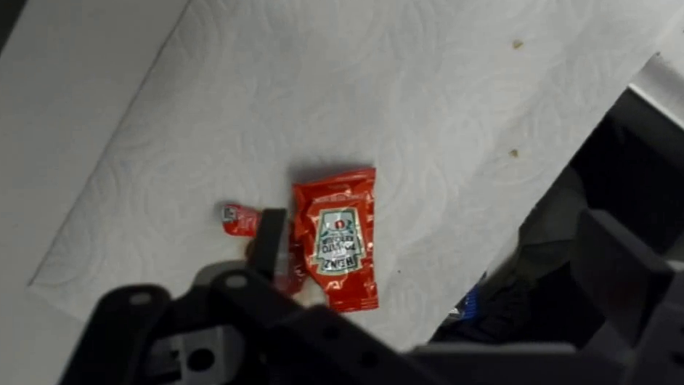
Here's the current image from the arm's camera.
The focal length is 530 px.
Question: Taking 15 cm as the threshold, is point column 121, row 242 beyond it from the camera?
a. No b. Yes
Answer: b

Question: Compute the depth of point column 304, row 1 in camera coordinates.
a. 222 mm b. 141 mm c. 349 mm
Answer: a

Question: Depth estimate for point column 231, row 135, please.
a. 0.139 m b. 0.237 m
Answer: b

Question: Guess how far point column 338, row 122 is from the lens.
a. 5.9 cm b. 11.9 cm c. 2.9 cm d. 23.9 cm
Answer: d

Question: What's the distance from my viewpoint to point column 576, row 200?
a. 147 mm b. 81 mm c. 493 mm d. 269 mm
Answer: c

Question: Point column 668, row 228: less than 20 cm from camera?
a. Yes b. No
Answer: b

